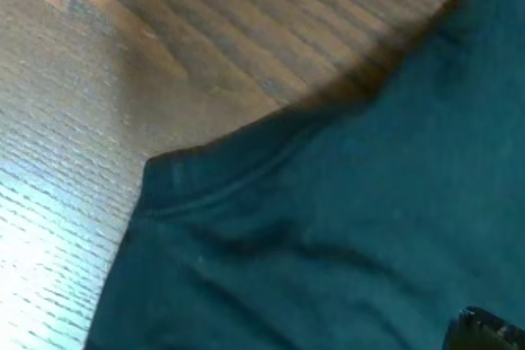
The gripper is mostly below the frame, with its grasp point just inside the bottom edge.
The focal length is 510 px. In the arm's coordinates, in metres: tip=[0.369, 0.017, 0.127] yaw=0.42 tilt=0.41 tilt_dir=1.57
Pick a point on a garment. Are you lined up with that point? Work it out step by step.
Garment: at (496, 192)
Spot straight below the gripper: (154, 205)
Offset right in the picture ≈ 0.170 m
Offset up in the picture ≈ 0.004 m
Picture right, in the arm's axes = (cos(yaw), sin(yaw)) = (cos(0.42), sin(0.42)) = (0.913, 0.408)
Picture up, in the arm's axes = (-sin(yaw), cos(yaw)) = (-0.408, 0.913)
Move = offset right · picture right + offset up · picture up = 0.170 · (0.913, 0.408) + 0.004 · (-0.408, 0.913) = (0.154, 0.073) m
Goal = tip + move = (0.369, 0.017) + (0.154, 0.073) = (0.523, 0.090) m
Distance to move = √(0.154² + 0.073²) = 0.170 m
Lined up (within 0.02 m)? 0.170 ≥ 0.02, so no
